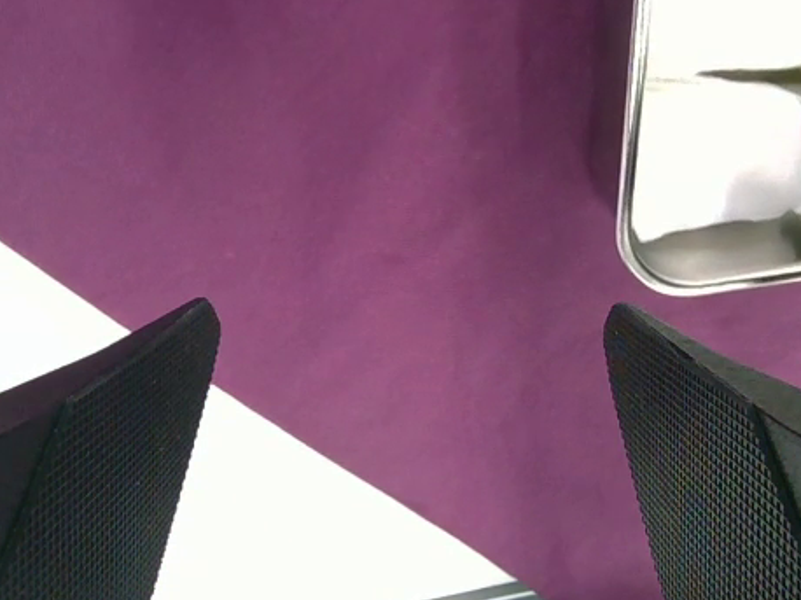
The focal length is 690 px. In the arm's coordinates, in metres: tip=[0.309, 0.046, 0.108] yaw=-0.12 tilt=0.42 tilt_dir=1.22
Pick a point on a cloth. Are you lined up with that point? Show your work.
Cloth: pixel (282, 62)
Going straight down, the gripper lands at: (384, 164)
Error right in the picture ≈ -0.033 m
Error up in the picture ≈ 0.036 m
Picture right, in the arm's axes = (cos(yaw), sin(yaw)) = (cos(-0.12), sin(-0.12)) = (0.993, -0.120)
Picture up, in the arm's axes = (-sin(yaw), cos(yaw)) = (0.120, 0.993)
Move = error right × picture right + error up × picture up = -0.033 × (0.993, -0.120) + 0.036 × (0.120, 0.993) = (-0.028, 0.040) m
Goal = tip + move = (0.309, 0.046) + (-0.028, 0.040) = (0.281, 0.086) m
Length of the move = √((-0.028)² + 0.040²) = 0.049 m
Lined up (within 0.02 m)? 0.049 ≥ 0.02, so no
